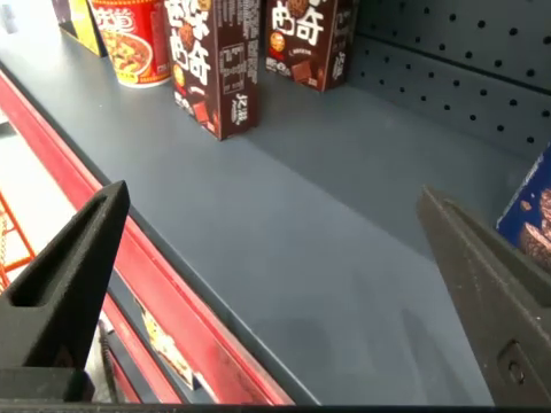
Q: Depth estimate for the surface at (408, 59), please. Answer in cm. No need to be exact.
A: about 41 centimetres
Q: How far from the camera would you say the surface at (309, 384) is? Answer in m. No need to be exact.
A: about 0.21 metres
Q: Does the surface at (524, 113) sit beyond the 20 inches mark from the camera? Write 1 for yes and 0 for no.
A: 0
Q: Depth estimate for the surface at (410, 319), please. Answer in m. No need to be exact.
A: about 0.23 metres
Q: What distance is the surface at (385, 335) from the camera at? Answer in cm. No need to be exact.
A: about 23 centimetres
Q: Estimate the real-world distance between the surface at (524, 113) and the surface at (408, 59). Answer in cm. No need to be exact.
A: about 12 centimetres
